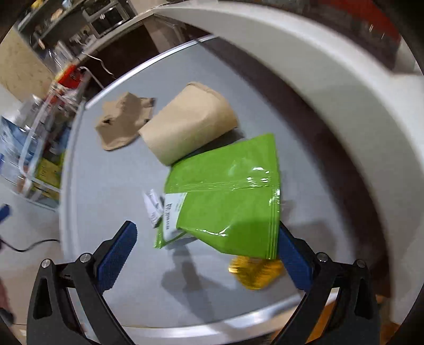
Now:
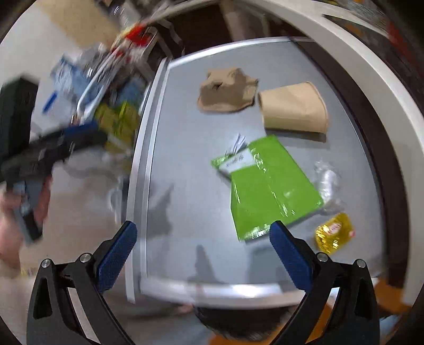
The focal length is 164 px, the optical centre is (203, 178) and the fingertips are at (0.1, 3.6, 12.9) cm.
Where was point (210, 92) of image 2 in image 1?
[105, 130]
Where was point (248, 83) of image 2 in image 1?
[143, 105]
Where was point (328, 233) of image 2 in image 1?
[245, 267]
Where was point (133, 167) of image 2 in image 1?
[62, 232]
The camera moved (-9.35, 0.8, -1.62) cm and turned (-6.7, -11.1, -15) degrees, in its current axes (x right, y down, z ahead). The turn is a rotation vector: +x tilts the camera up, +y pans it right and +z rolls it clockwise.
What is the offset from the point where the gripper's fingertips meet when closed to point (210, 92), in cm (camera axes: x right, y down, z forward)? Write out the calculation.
Match in image 1: (105, 130)
Lens distortion: too large to triangulate
Estimated depth ≈ 24.4 cm
Right of the camera ≈ 1.0 cm
Down from the camera ≈ -14.2 cm
From the fingertips = (right, down, depth) - fingertips = (1.0, -14.2, 24.4) - (0.1, 3.6, 12.9) = (0.9, -17.8, 11.5) cm
Between the fingers? no
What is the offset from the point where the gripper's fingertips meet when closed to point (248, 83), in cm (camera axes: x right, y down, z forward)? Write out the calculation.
Match in image 1: (143, 105)
Lens distortion: too large to triangulate
Estimated depth ≈ 23.8 cm
Right of the camera ≈ 7.7 cm
Down from the camera ≈ -16.4 cm
From the fingertips = (right, down, depth) - fingertips = (7.7, -16.4, 23.8) - (0.1, 3.6, 12.9) = (7.6, -20.0, 10.9) cm
Between the fingers? no
